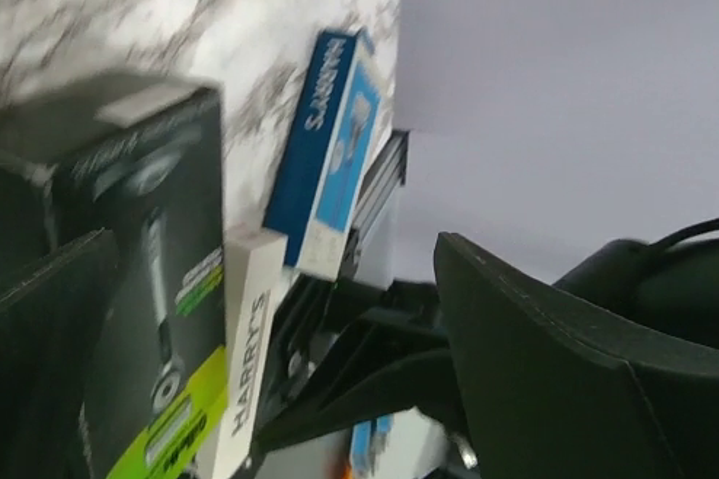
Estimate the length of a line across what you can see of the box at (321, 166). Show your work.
Real size ≈ 18.8 cm
Edges: (295, 268), (357, 33)
Size in the image = √((357 − 295)² + (268 − 33)²) = 243 px
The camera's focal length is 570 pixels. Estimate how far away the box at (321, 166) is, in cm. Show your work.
Distance from the camera = focal length × real size ÷ size in the image = 570 × 18.8 ÷ 243 = 44.1 cm
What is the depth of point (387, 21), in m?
0.641
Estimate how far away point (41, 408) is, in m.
0.107
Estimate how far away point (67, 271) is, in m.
0.119
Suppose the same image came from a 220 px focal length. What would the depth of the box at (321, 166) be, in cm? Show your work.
Distance from the camera = focal length × real size ÷ size in the image = 220 × 18.8 ÷ 243 = 17.0 cm
